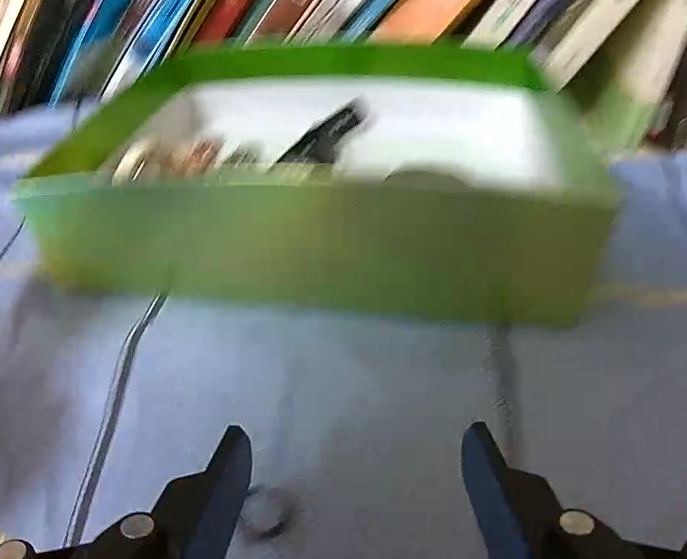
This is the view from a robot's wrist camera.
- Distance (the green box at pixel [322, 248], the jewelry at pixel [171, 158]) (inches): 6
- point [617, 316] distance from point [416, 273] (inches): 4
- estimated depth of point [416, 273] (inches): 7
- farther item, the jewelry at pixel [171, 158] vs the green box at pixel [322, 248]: jewelry
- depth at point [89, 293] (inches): 9
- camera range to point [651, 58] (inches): 11
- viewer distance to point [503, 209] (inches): 6
